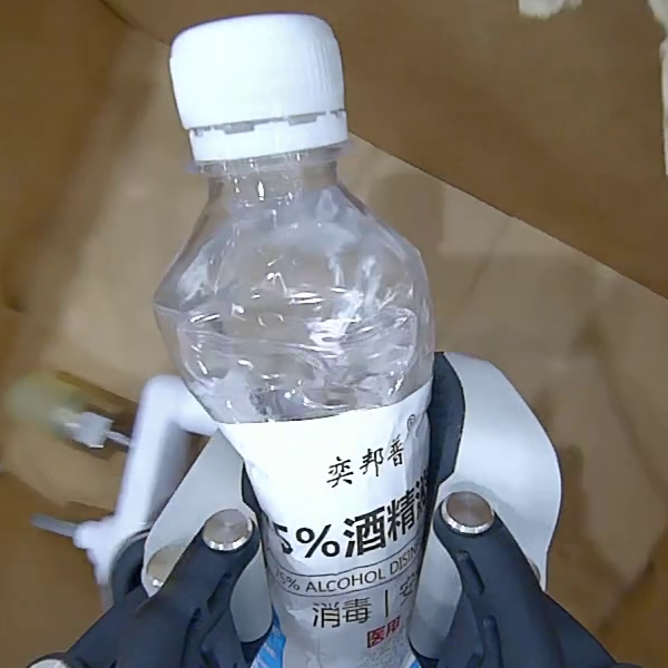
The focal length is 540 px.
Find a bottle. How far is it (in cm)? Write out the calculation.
Location: (296, 305)
Opposite edges: (200, 400), (433, 348)
Span in pixels = sqrt((433 - 200)^2 + (400 - 348)^2) = 239 px
Physical span ≈ 3.9 cm
Depth = focal length * physical span / span in pixels = 540 * 3.9 / 239 = 8.8 cm
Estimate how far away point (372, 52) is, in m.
0.119
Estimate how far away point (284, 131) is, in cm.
8.1
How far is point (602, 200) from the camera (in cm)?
13.2
